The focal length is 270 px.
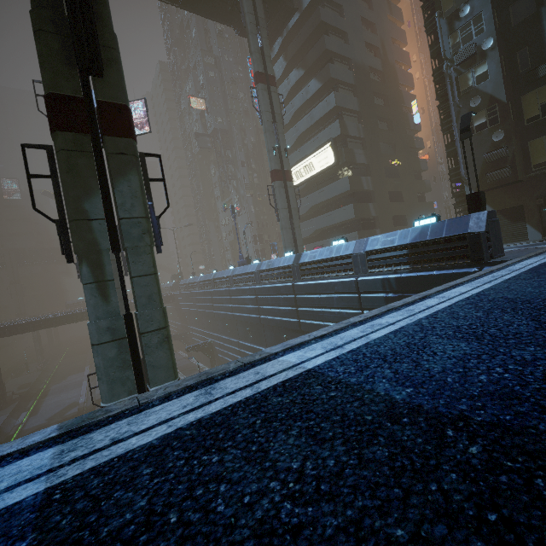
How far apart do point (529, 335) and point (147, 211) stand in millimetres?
9491

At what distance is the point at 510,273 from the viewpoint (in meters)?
7.04

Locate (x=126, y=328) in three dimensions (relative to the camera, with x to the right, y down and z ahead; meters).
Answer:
(-4.67, 1.76, 8.71)

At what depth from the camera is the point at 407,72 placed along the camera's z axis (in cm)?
3725

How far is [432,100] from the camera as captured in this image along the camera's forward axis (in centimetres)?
4706

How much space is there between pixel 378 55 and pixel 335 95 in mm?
12203

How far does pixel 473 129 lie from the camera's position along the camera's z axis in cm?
1917

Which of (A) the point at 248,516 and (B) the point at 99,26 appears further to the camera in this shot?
(B) the point at 99,26

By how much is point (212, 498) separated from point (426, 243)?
534 inches

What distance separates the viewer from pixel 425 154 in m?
48.1

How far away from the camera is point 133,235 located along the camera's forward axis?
8.52 metres

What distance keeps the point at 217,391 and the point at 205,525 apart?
157cm

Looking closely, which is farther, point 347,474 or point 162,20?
point 162,20

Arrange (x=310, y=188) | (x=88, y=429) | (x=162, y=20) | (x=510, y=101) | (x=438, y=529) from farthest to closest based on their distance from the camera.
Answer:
1. (x=162, y=20)
2. (x=310, y=188)
3. (x=510, y=101)
4. (x=88, y=429)
5. (x=438, y=529)

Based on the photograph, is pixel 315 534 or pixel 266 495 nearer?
pixel 315 534

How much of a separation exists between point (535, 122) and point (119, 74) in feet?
77.8

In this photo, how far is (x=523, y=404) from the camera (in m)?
1.81

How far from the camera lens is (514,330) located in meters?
3.13

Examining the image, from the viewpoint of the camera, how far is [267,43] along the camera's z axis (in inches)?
1014

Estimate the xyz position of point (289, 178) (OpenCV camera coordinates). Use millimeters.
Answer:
(1573, -8913, 25812)

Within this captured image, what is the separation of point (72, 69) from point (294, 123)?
32.4 metres

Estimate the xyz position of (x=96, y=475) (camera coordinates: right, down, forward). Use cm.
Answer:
(-119, 137, 184)

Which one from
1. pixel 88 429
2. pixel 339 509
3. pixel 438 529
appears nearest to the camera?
pixel 438 529
